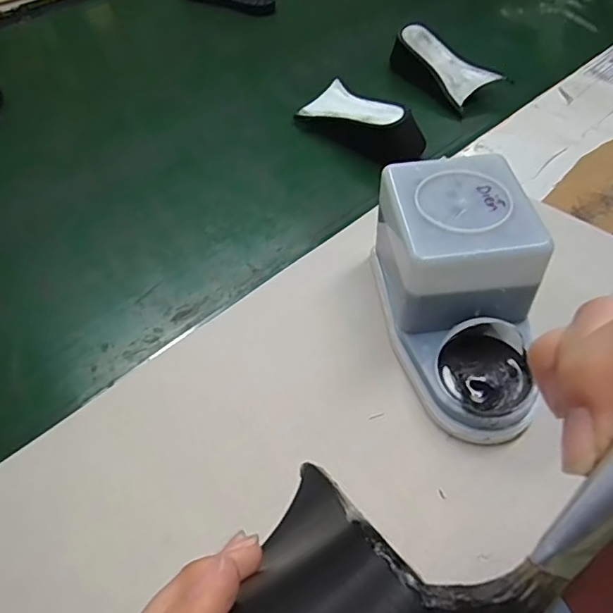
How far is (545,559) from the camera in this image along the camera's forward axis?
4.26 inches

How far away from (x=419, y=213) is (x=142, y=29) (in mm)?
718

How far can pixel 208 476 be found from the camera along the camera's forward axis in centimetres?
35.5

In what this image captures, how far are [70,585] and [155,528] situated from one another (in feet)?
0.18

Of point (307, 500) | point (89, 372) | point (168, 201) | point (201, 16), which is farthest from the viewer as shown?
point (201, 16)

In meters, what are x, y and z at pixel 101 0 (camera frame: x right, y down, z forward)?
(-0.361, -0.538, 0.924)

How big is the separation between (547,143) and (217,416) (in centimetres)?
46.4

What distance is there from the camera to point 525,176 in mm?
548

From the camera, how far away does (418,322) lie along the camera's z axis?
37.9 centimetres

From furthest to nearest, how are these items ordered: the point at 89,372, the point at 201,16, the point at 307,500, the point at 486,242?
the point at 201,16 > the point at 89,372 > the point at 486,242 > the point at 307,500

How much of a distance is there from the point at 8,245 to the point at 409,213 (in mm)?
401

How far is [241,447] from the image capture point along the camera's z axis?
36.8 cm

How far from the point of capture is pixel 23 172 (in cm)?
61.2

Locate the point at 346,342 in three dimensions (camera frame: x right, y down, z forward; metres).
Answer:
(0.032, 0.028, 0.416)

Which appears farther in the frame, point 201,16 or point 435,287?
point 201,16

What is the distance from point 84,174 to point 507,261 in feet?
1.59

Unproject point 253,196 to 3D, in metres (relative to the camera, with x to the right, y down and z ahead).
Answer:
(-0.057, -0.119, 0.566)

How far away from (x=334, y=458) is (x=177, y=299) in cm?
20.9

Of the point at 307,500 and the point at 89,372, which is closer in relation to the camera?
the point at 307,500

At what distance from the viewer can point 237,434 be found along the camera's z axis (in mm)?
375

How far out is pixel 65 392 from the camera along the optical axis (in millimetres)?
423

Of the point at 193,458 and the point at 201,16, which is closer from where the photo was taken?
the point at 193,458

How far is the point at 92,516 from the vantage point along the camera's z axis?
13.31 inches
